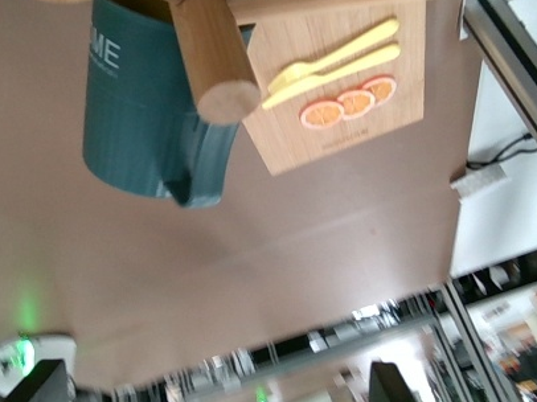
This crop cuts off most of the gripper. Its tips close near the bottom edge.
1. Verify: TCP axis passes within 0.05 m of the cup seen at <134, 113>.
no
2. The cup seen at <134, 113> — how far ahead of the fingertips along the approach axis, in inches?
3.3 in
